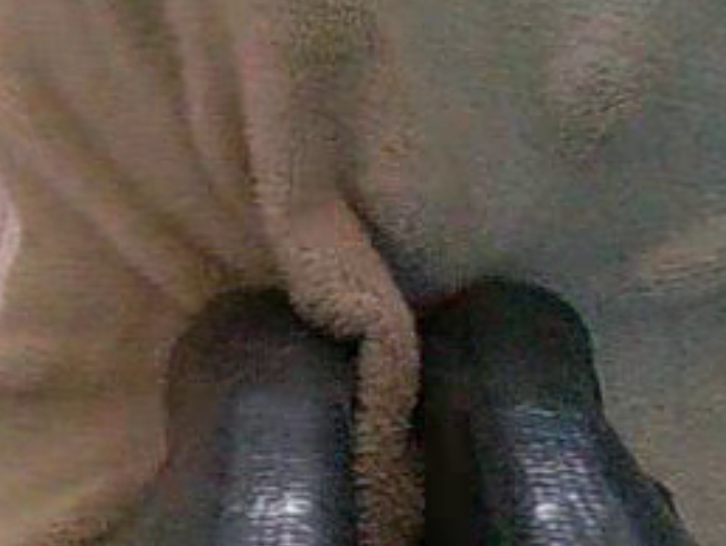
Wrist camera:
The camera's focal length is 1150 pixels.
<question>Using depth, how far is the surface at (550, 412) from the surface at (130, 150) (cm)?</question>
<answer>4.4 cm</answer>
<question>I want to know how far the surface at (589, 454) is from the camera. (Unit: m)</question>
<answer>0.071 m</answer>
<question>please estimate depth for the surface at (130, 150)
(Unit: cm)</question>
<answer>9.8 cm</answer>
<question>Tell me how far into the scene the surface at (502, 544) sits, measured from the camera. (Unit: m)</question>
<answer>0.065 m</answer>
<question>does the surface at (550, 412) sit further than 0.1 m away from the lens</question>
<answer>No</answer>
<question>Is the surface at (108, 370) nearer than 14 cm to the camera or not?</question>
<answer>Yes</answer>
